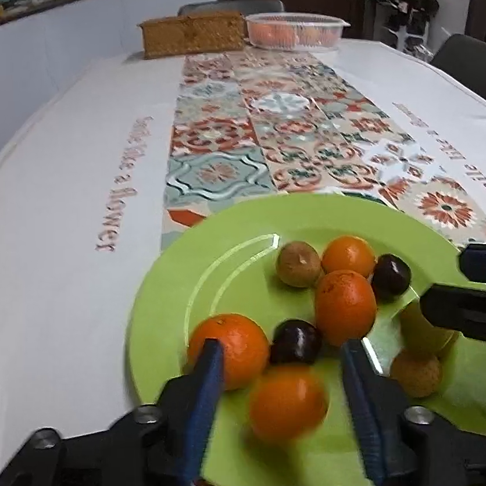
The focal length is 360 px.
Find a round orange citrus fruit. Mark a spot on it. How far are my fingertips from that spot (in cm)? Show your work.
Where the fingertips would meet: at (282, 350), depth ≈ 13.1 cm
Round orange citrus fruit: at (346, 304), depth ≈ 17.0 cm
Forward = object depth − fingertip depth = 17.0 − 13.1 = 3.9 cm
Right of the fingertips ≈ 3.1 cm
Down from the fingertips ≈ -1.2 cm
Total distance = √(forward² + right² + down²) = √(3.9² + 3.1² + (-1.2)²) = 5.1 cm
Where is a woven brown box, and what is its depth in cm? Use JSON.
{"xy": [214, 31], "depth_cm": 71.3}
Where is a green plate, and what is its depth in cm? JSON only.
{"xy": [217, 267], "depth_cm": 22.2}
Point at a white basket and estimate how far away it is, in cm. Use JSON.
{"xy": [281, 31], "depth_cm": 70.8}
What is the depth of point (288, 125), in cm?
41.1
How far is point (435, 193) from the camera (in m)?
0.315
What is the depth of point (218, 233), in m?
0.236
